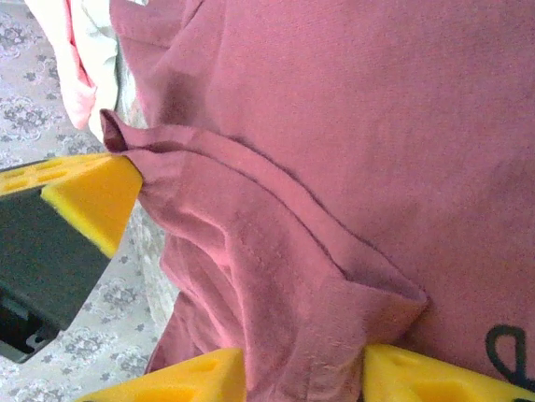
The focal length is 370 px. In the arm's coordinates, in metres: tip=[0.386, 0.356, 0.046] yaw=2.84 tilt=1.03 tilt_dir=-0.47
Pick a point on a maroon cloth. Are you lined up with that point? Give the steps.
Maroon cloth: at (343, 154)
Going straight down, the gripper lands at: (304, 363)
Offset right in the image ≈ -0.011 m, after correcting for the viewing angle (in raw pixels, the point is right of the landing spot)
Offset up in the image ≈ 0.050 m
Image right, in the arm's axes = (cos(yaw), sin(yaw)) = (cos(2.84), sin(2.84)) = (-0.955, 0.297)
Image up, in the arm's axes = (-sin(yaw), cos(yaw)) = (-0.297, -0.955)
Move = offset right × image right + offset up × image up = -0.011 × (-0.955, 0.297) + 0.050 × (-0.297, -0.955) = (-0.004, -0.051) m
Target = tip + move = (0.386, 0.356) + (-0.004, -0.051) = (0.382, 0.305) m
Length of the move = √((-0.004)² + (-0.051)²) = 0.051 m
Lined up (within 0.02 m)? 0.051 ≥ 0.02, so no
